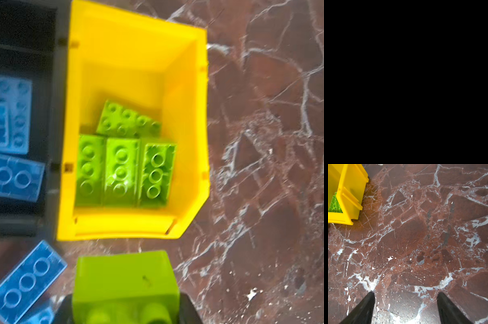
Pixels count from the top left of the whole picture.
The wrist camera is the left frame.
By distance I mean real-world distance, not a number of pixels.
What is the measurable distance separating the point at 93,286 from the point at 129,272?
0.040ft

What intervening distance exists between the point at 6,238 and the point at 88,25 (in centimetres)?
17.7

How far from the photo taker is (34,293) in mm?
226

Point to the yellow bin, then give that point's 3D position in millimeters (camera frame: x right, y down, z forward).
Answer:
(134, 226), at (-27, 56, 249)

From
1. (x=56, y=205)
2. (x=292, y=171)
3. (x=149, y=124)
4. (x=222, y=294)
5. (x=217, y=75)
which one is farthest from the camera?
(x=292, y=171)

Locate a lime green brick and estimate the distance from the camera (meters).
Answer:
(124, 279), 0.087 meters

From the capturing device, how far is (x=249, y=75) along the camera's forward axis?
0.37 m

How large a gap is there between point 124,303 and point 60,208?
13.6 cm

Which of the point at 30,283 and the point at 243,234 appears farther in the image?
the point at 243,234

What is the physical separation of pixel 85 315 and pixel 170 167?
0.19m

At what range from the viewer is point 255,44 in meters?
0.38

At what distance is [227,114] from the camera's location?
0.35m

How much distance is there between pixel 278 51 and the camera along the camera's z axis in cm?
39.1

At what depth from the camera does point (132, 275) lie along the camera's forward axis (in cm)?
8.9

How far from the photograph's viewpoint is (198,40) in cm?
24.6

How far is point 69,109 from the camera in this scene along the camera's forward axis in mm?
193

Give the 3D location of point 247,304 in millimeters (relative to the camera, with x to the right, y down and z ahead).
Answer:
(97, 157, 337)

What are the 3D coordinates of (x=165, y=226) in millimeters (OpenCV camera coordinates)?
(2, 57, 261)

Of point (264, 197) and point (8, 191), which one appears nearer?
point (8, 191)
